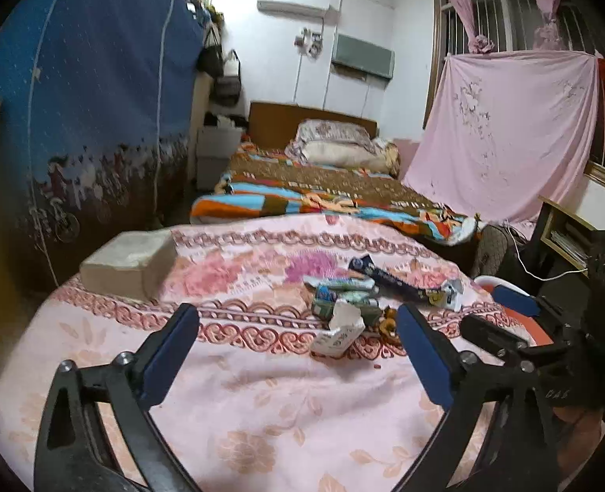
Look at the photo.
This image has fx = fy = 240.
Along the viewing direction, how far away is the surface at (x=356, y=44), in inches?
77.7 inches
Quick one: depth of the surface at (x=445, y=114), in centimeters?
143.6 centimeters
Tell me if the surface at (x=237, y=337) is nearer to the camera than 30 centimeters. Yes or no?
Yes
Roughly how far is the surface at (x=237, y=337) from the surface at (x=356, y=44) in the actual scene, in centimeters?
301.4 centimeters
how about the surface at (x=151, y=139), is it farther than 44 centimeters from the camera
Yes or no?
Yes
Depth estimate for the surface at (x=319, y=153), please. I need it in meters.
1.988 meters
